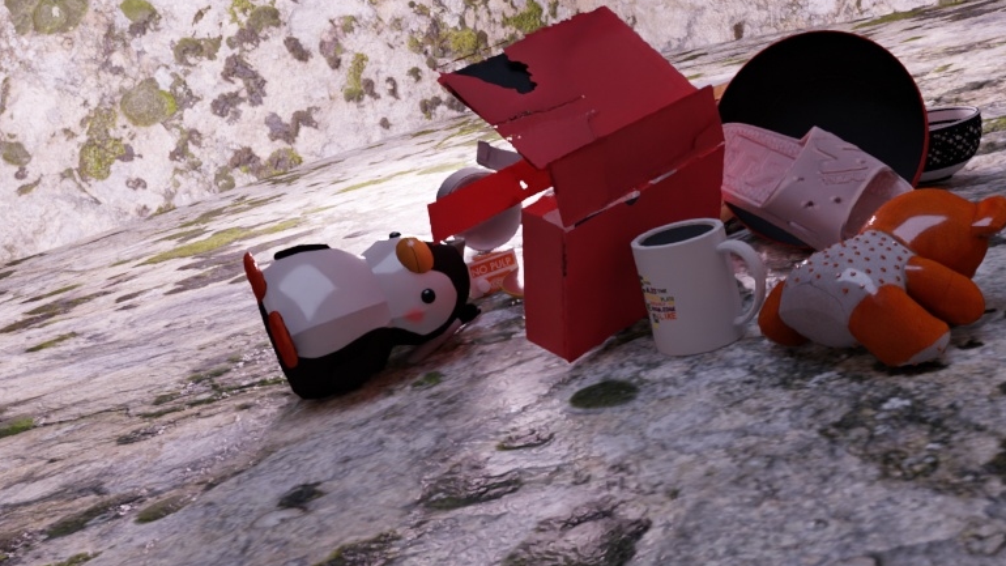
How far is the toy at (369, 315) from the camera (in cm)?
108.3
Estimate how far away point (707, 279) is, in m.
0.907
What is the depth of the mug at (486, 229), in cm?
132.2
